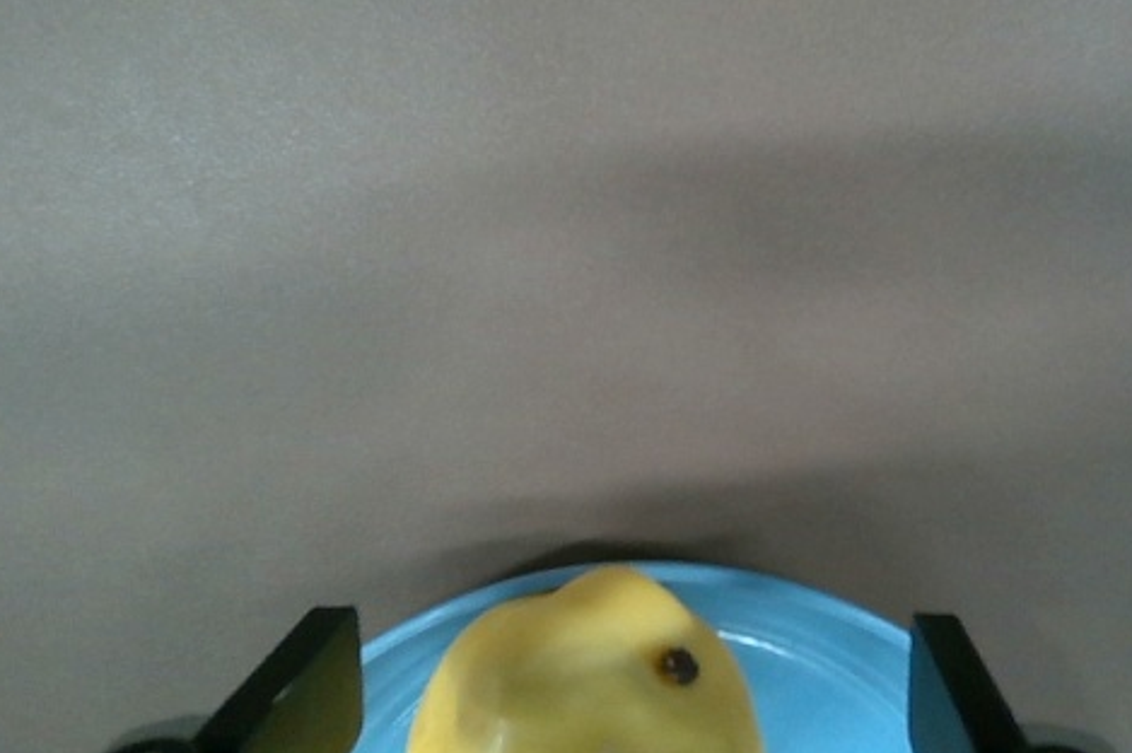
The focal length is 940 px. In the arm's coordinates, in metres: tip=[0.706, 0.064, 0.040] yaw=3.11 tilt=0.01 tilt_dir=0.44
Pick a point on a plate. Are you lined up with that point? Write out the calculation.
Plate: pixel (826, 664)
Where the gripper would land: (644, 633)
Error right in the image ≈ 0.036 m
Error up in the image ≈ -0.023 m
Image right, in the arm's axes = (cos(yaw), sin(yaw)) = (cos(3.11), sin(3.11)) = (-1.000, 0.032)
Image up, in the arm's axes = (-sin(yaw), cos(yaw)) = (-0.032, -1.000)
Move = error right × image right + error up × image up = 0.036 × (-1.000, 0.032) + (-0.023) × (-0.032, -1.000) = (-0.035, 0.024) m
New position = tip + move = (0.706, 0.064) + (-0.035, 0.024) = (0.671, 0.088) m
Length of the move = √((-0.035)² + 0.024²) = 0.042 m
Lined up (within 0.02 m)? 0.042 ≥ 0.02, so no
